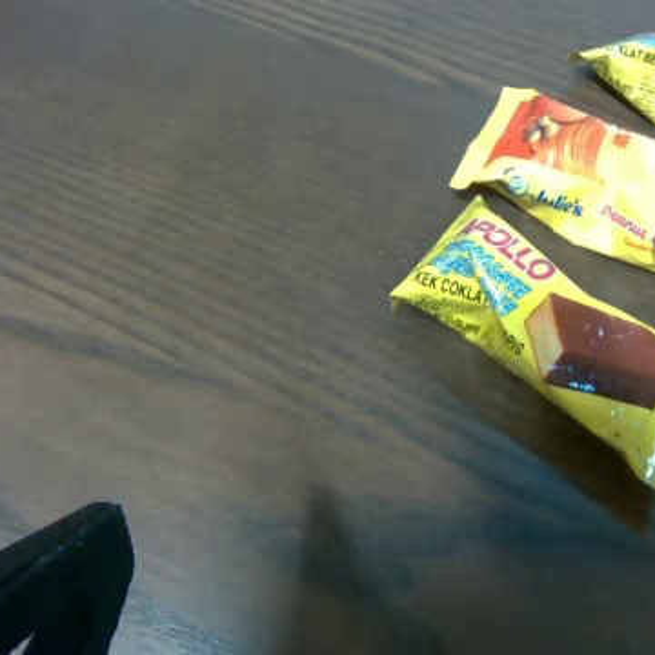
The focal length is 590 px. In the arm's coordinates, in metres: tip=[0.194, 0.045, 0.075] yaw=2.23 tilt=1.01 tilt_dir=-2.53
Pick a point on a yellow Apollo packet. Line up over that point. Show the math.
Yellow Apollo packet: pixel (608, 370)
Going straight down, the gripper lands at: (368, 602)
Gap right in the image ≈ 0.073 m
Gap up in the image ≈ 0.066 m
Image right, in the arm's axes = (cos(yaw), sin(yaw)) = (cos(2.23), sin(2.23)) = (-0.612, 0.790)
Image up, in the arm's axes = (-sin(yaw), cos(yaw)) = (-0.790, -0.612)
Move = gap right * image right + gap up * image up = 0.073 * (-0.612, 0.790) + 0.066 * (-0.790, -0.612) = (-0.097, 0.017) m
New position = tip + move = (0.194, 0.045) + (-0.097, 0.017) = (0.097, 0.062) m
Distance to move = sqrt((-0.097)^2 + 0.017^2) = 0.098 m
Lined up before moving (within 0.02 m)? 0.098 >= 0.02, so no
